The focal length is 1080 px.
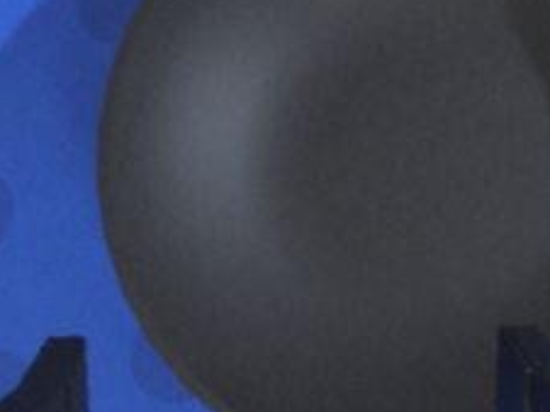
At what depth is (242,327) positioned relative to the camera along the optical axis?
24.7cm

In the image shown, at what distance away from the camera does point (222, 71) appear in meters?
0.265

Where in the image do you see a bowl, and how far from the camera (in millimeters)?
(449,135), 259 millimeters

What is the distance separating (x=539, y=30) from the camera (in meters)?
0.259

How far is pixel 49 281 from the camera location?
0.279m

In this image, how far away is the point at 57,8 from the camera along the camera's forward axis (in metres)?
0.296

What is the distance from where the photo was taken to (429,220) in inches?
10.09

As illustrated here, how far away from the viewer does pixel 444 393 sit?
0.784 ft
